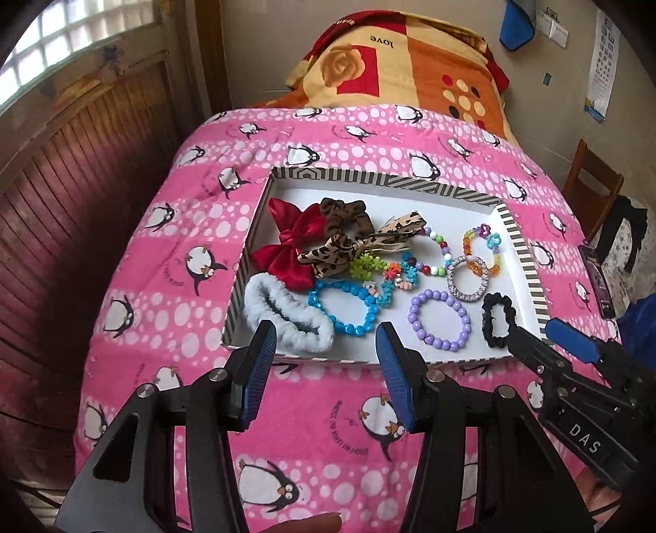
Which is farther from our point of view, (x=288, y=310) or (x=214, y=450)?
(x=288, y=310)

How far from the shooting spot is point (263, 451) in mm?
162

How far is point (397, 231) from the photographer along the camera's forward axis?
0.790 ft

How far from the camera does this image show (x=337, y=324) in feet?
0.71

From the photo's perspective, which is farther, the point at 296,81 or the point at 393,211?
the point at 296,81

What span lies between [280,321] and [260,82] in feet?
2.42

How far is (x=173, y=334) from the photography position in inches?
8.23

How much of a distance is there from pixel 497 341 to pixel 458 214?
0.18 m

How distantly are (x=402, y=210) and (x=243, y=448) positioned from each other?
312 millimetres

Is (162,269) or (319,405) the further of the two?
(162,269)

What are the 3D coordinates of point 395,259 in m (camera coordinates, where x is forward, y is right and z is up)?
(0.265, 0.076, 0.010)

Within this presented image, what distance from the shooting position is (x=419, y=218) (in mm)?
236

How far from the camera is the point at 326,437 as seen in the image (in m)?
0.17

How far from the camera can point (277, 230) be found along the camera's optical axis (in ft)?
0.92

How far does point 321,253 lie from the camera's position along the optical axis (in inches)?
8.44

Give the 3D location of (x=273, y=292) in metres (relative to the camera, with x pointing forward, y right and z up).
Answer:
(0.191, -0.039, -0.018)

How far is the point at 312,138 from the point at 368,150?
94 mm

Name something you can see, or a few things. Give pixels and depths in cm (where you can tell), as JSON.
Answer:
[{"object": "shallow striped cardboard tray", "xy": [521, 249], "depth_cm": 25.1}, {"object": "pale blue fluffy scrunchie", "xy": [287, 319], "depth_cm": 18.8}, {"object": "pink penguin-print quilt", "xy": [172, 262], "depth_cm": 24.8}, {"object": "black fabric scrunchie", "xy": [495, 319], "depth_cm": 22.8}, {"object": "red satin bow", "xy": [295, 249]}, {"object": "bright blue beaded bracelet", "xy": [348, 307]}]
